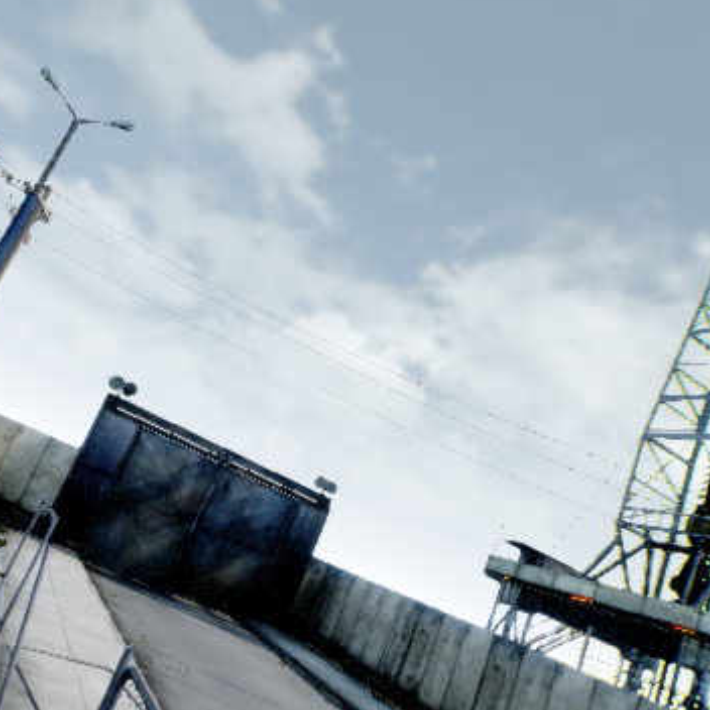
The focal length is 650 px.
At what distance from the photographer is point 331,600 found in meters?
27.3

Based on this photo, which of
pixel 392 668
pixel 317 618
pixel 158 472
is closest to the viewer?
pixel 392 668

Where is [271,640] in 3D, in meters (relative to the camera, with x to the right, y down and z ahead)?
(-3.26, 10.93, 23.75)

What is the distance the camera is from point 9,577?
14.8 m

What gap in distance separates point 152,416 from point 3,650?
1674 cm

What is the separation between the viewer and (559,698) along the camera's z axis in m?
16.7

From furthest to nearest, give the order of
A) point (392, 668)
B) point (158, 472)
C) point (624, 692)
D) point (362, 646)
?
point (158, 472) > point (362, 646) > point (392, 668) > point (624, 692)

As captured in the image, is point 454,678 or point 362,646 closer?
point 454,678

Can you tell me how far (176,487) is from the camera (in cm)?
2600

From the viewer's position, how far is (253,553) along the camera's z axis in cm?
2738

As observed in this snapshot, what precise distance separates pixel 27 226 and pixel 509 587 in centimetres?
2658

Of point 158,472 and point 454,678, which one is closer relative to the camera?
point 454,678

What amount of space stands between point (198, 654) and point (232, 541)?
1033cm

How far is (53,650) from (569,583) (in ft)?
77.7

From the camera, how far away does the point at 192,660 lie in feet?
51.7

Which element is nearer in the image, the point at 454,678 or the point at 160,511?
the point at 454,678

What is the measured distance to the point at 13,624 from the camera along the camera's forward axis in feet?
37.3

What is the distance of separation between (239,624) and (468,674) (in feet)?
33.2

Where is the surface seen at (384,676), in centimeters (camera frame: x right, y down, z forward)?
(94, 1141, 2233)

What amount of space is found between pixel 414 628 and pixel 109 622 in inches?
446

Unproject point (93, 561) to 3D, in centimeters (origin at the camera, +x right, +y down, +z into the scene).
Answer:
(-1035, 822, 2411)

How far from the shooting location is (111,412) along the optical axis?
25.0m

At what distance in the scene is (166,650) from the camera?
15559 millimetres
